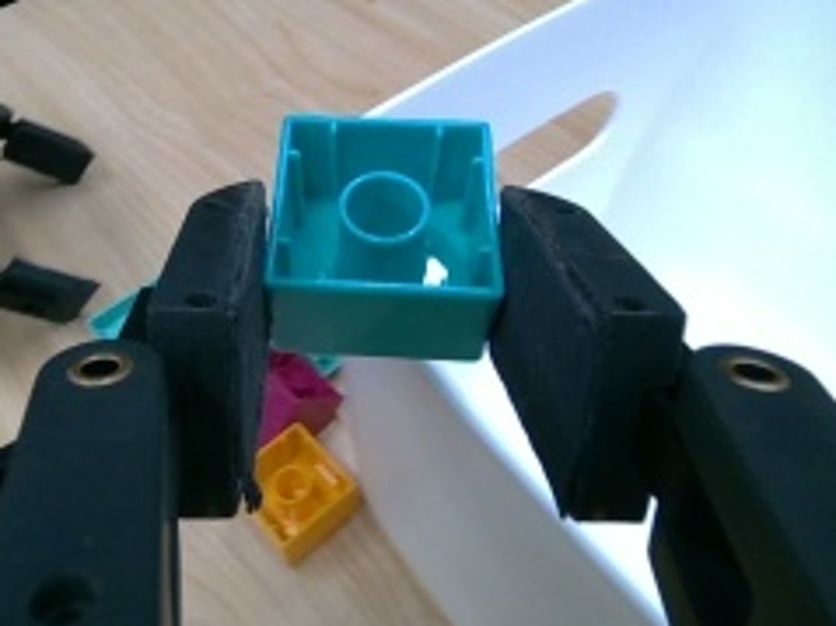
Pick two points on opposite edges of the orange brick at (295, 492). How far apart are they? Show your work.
Actual span ≈ 3.3 cm
Edges: (259, 525), (334, 457)
Span in pixels = √((334 - 259)² + (525 - 457)²) = 101 px
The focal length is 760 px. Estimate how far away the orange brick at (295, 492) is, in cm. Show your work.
Distance from the camera = focal length × actual span / span in pixels = 760 × 3.3 / 101 = 24.8 cm
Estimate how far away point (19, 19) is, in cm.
51.2
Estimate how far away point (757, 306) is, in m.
0.285
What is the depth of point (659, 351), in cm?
7.1
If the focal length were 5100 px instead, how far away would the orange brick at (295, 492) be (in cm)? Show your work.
Distance from the camera = focal length × actual span / span in pixels = 5100 × 3.3 / 101 = 166.6 cm
